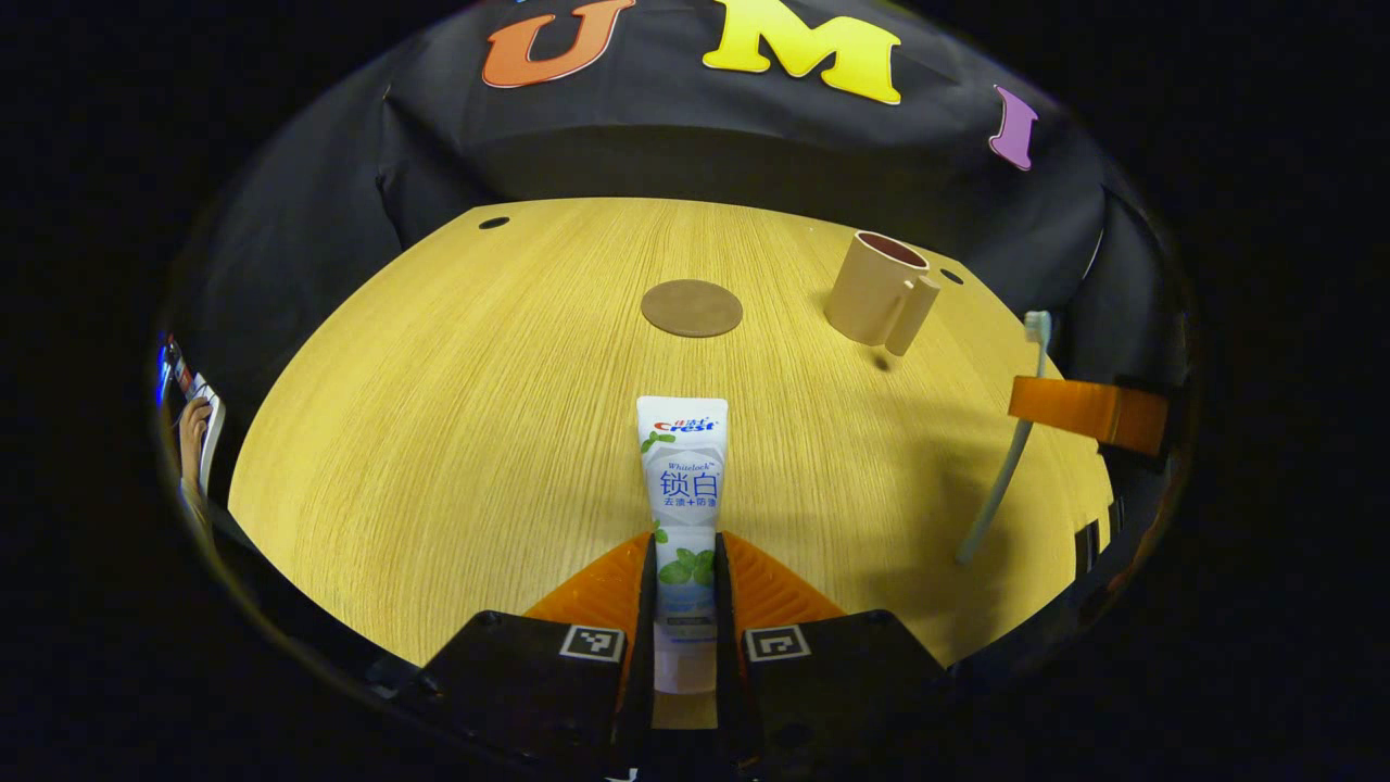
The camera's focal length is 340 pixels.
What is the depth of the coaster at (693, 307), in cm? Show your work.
Physical size ≈ 8.5 cm
Opposite edges: (641, 308), (742, 308)
Size in pixels = 742 − 641 = 101 px
Distance = focal length × physical size / size in pixels = 340 × 8.5 / 101 = 28.6 cm
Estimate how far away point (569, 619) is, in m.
0.07
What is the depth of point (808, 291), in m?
0.32
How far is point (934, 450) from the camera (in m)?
0.20
